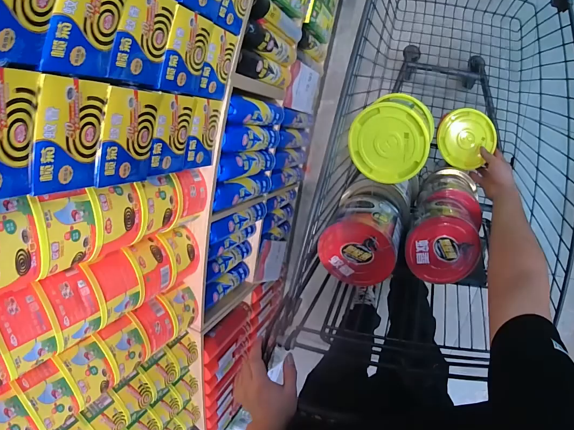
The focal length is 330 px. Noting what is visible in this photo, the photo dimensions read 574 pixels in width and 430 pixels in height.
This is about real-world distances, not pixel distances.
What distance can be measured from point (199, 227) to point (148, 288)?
7.33 inches

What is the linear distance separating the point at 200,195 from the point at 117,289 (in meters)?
0.266

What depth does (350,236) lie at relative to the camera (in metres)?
0.544

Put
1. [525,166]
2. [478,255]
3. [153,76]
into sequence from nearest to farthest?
[153,76], [478,255], [525,166]

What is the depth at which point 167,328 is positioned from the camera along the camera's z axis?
0.638m

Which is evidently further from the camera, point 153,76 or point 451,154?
point 451,154

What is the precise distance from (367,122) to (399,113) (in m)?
0.055

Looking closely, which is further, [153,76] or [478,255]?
[478,255]

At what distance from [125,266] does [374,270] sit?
430 millimetres

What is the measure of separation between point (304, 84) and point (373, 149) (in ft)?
1.672

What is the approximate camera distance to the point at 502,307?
347 millimetres

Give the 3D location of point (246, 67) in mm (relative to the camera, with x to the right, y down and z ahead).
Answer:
(-90, -305, 643)

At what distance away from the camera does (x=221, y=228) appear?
2.469ft

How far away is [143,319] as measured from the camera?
0.593m

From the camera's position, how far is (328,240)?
0.581 metres

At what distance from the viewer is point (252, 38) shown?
2.030 feet

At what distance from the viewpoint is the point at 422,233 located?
0.529m

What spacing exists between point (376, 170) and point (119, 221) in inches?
16.81

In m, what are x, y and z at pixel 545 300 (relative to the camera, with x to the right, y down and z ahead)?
(0.323, 0.122, 0.318)

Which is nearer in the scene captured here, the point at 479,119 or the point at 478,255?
the point at 478,255

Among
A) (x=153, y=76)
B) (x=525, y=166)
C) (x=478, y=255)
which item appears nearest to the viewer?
(x=153, y=76)

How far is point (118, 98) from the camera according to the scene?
0.365 m

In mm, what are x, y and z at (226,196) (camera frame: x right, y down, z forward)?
(-136, -40, 732)
